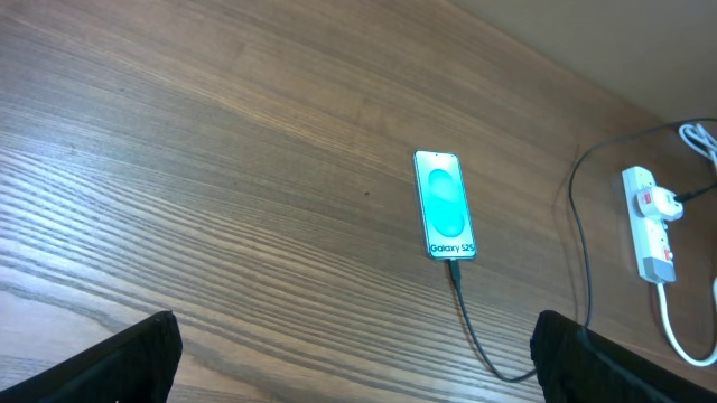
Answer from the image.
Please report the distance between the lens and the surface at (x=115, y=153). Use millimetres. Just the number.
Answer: 343
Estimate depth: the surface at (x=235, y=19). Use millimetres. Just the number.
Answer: 448
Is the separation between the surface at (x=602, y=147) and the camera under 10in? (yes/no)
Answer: no
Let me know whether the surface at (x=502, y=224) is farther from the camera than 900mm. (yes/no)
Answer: no
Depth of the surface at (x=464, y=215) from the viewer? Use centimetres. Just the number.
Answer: 47.7
